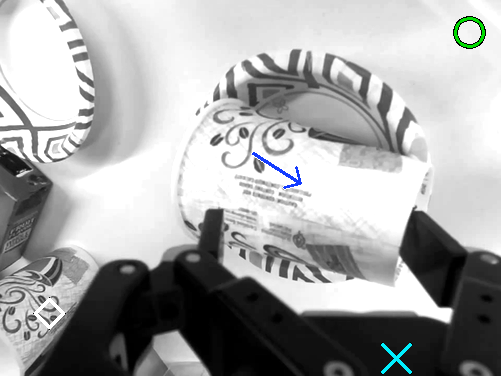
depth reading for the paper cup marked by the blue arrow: 16.9cm
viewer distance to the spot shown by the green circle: 19.9cm
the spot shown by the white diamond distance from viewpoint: 33.8cm
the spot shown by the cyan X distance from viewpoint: 8.3cm
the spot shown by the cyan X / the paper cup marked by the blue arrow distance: 9.5cm
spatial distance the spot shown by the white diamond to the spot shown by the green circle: 37.6cm
